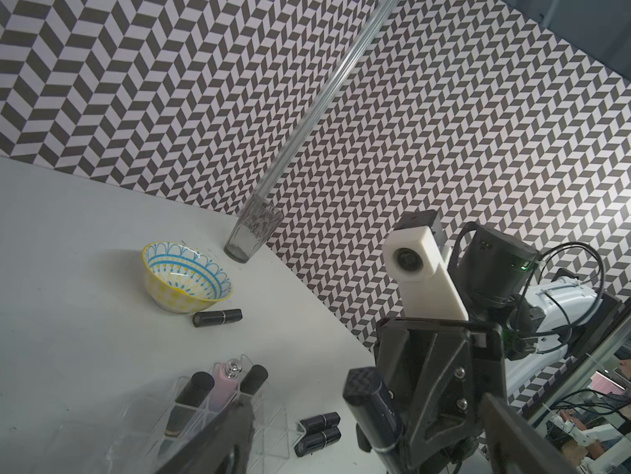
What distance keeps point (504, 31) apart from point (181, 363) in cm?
99.7

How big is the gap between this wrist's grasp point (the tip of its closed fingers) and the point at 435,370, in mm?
94

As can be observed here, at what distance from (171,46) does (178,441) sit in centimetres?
57.2

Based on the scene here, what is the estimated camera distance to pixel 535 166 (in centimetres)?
62.0

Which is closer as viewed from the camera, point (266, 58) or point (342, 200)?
point (266, 58)

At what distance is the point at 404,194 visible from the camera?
2.478ft

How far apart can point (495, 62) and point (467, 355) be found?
2.704 ft

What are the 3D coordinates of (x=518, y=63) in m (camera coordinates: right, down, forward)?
(0.538, -0.432, 0.654)

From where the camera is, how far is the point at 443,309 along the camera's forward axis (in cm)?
19.2

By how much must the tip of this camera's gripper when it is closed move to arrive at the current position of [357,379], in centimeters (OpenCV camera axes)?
(0.6, 1.0, 3.6)

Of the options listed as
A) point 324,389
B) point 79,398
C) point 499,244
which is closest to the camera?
point 499,244

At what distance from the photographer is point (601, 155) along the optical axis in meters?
0.56

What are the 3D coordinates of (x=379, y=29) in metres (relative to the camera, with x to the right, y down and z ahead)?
(0.200, -0.580, 0.814)

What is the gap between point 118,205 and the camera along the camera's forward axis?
0.54 metres

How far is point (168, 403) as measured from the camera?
0.29m

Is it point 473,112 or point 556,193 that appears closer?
point 556,193

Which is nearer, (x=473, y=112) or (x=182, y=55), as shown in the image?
(x=182, y=55)

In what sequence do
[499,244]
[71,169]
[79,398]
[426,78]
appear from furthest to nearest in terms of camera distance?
1. [426,78]
2. [71,169]
3. [79,398]
4. [499,244]

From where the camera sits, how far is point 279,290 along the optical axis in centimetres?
66.5

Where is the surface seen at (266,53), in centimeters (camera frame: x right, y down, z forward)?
(-10.4, -39.2, 66.1)

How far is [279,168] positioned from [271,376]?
629 millimetres

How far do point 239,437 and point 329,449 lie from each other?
13.93 inches

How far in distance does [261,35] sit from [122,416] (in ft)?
2.21

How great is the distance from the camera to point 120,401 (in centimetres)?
27.3

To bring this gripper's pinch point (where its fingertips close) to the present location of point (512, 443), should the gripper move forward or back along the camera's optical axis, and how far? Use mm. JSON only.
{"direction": "back", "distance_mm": 29}

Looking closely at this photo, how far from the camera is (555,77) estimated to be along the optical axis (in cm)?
61.6

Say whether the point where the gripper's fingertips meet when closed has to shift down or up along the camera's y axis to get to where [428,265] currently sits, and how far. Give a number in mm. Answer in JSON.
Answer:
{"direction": "up", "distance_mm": 38}
